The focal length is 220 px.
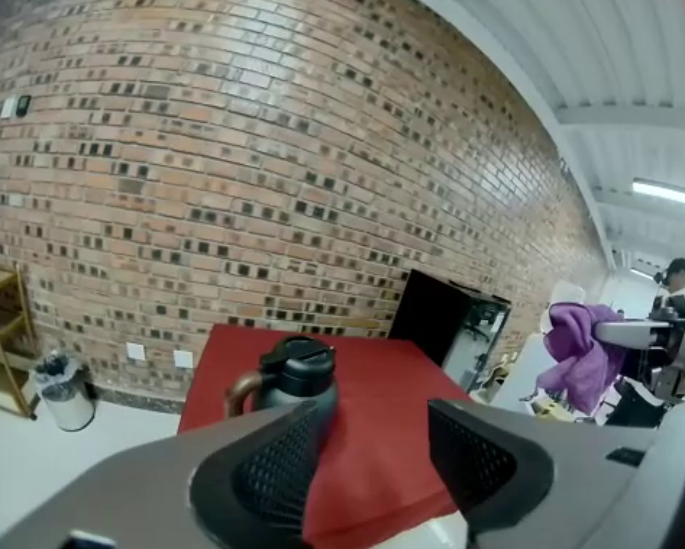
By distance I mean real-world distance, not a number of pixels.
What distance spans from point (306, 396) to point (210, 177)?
2.690ft

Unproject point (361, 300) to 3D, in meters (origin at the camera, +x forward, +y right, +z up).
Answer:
(1.083, 0.093, -0.131)

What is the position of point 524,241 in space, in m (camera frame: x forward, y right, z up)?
(1.406, 1.462, 0.294)

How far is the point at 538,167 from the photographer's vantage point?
1224 mm

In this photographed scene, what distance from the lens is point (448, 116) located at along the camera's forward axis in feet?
2.999

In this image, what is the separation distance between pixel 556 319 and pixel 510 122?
156.6cm

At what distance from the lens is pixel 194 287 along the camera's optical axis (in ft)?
2.698

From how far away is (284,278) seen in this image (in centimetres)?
93.2

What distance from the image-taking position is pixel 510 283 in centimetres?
149.9

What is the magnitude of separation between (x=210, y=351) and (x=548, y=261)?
269.3 cm

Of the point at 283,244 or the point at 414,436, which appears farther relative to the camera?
the point at 283,244

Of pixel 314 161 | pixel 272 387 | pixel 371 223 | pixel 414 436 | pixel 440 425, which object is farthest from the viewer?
pixel 371 223

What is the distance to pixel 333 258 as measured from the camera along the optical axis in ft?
3.194

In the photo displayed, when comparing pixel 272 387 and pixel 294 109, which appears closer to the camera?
pixel 272 387

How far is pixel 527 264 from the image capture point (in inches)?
59.72

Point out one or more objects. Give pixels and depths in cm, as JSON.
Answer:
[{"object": "kettle", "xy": [296, 371], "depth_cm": 27.7}]

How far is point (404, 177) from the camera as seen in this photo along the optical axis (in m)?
0.957

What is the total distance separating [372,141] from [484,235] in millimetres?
927
